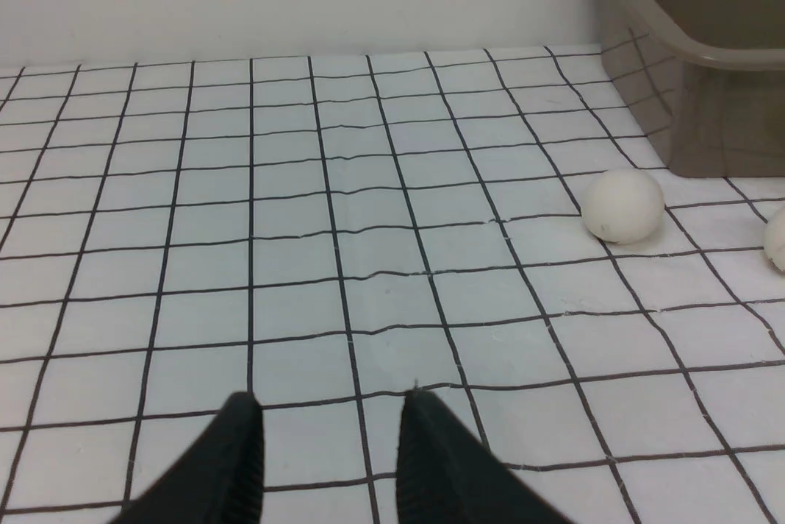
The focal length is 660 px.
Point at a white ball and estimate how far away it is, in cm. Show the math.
Pixel: (623, 199)
Edge pixels: (622, 169), (622, 243)
Span in pixels = 243 - 169 = 74 px
Actual span ≈ 3.9 cm
Depth = focal length × actual span / span in pixels = 660 × 3.9 / 74 = 34.8 cm
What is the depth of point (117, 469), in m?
0.27
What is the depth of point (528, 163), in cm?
42.4
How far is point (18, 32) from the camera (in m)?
0.55
